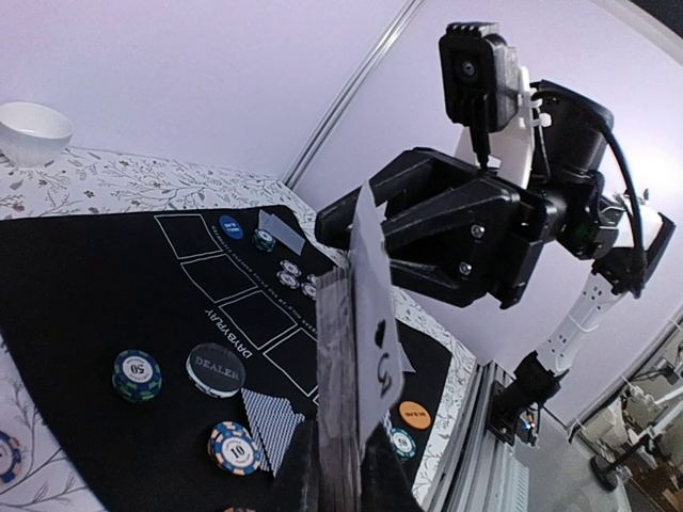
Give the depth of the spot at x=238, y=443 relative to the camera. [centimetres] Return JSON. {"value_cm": 26.1}
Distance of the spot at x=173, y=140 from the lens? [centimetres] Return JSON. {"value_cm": 63.8}
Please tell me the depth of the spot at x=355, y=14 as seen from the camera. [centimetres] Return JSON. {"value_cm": 74.8}
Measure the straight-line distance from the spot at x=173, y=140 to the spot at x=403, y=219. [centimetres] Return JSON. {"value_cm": 63.2}
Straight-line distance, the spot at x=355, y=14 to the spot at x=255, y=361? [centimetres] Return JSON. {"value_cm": 79.3}
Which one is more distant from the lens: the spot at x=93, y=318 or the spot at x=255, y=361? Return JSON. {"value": "spot at x=255, y=361"}
